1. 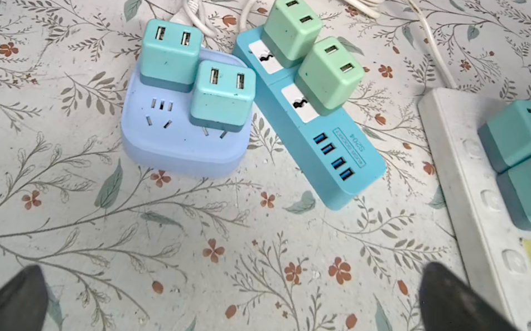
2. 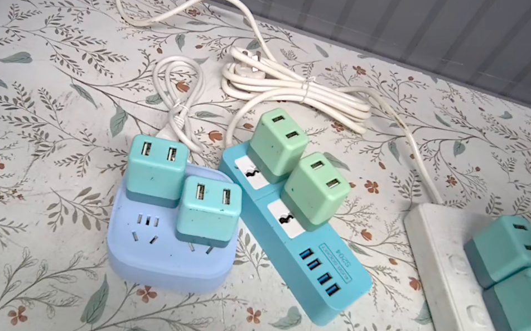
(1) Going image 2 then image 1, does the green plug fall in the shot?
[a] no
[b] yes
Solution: a
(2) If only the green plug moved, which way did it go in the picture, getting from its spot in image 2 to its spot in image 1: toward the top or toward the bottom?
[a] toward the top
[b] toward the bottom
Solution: a
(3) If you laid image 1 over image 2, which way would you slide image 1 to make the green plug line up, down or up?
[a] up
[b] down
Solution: b
